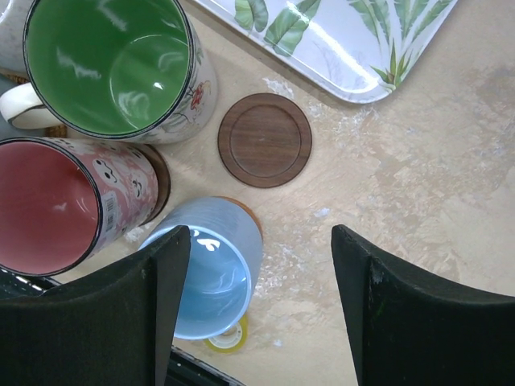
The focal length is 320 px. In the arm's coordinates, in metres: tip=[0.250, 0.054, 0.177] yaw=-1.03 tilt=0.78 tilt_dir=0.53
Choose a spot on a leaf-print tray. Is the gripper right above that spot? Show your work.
Leaf-print tray: at (356, 47)
Spot straight below the gripper: (259, 193)
Gap right in the picture ≈ 0.092 m
Gap up in the picture ≈ 0.137 m
Picture right, in the arm's axes = (cos(yaw), sin(yaw)) = (cos(-1.03), sin(-1.03)) = (0.515, -0.857)
Picture up, in the arm's axes = (-sin(yaw), cos(yaw)) = (0.857, 0.515)
Move = gap right * picture right + gap up * picture up = 0.092 * (0.515, -0.857) + 0.137 * (0.857, 0.515) = (0.165, -0.008) m
Target = tip + move = (0.250, 0.054) + (0.165, -0.008) = (0.415, 0.046) m
Length of the move = sqrt(0.165^2 + (-0.008)^2) = 0.165 m
Lined up (within 0.02 m)? 0.165 >= 0.02, so no
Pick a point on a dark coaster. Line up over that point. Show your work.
Dark coaster: at (265, 132)
Spot straight below the gripper: (259, 193)
Gap right in the picture ≈ 0.007 m
Gap up in the picture ≈ 0.060 m
Picture right, in the arm's axes = (cos(yaw), sin(yaw)) = (cos(-1.03), sin(-1.03)) = (0.515, -0.857)
Picture up, in the arm's axes = (-sin(yaw), cos(yaw)) = (0.857, 0.515)
Move = gap right * picture right + gap up * picture up = 0.007 * (0.515, -0.857) + 0.060 * (0.857, 0.515) = (0.055, 0.025) m
Target = tip + move = (0.250, 0.054) + (0.055, 0.025) = (0.305, 0.079) m
Length of the move = sqrt(0.055^2 + 0.025^2) = 0.060 m
Already lined up (within 0.02 m)? 0.060 >= 0.02, so no
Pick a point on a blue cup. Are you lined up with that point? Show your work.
Blue cup: at (226, 255)
Spot straight below the gripper: (259, 193)
Gap right in the picture ≈ -0.032 m
Gap up in the picture ≈ -0.060 m
Picture right, in the arm's axes = (cos(yaw), sin(yaw)) = (cos(-1.03), sin(-1.03)) = (0.515, -0.857)
Picture up, in the arm's axes = (-sin(yaw), cos(yaw)) = (0.857, 0.515)
Move = gap right * picture right + gap up * picture up = -0.032 * (0.515, -0.857) + (-0.060) * (0.857, 0.515) = (-0.068, -0.003) m
Target = tip + move = (0.250, 0.054) + (-0.068, -0.003) = (0.182, 0.051) m
Length of the move = sqrt((-0.068)^2 + (-0.003)^2) = 0.068 m
Lined up (within 0.02 m)? 0.068 >= 0.02, so no
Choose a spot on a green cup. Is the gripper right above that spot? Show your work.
Green cup: at (121, 70)
Spot straight below the gripper: (259, 193)
Gap right in the picture ≈ -0.123 m
Gap up in the picture ≈ 0.115 m
Picture right, in the arm's axes = (cos(yaw), sin(yaw)) = (cos(-1.03), sin(-1.03)) = (0.515, -0.857)
Picture up, in the arm's axes = (-sin(yaw), cos(yaw)) = (0.857, 0.515)
Move = gap right * picture right + gap up * picture up = -0.123 * (0.515, -0.857) + 0.115 * (0.857, 0.515) = (0.035, 0.165) m
Target = tip + move = (0.250, 0.054) + (0.035, 0.165) = (0.285, 0.219) m
Length of the move = sqrt(0.035^2 + 0.165^2) = 0.169 m
Lined up (within 0.02 m)? 0.169 >= 0.02, so no
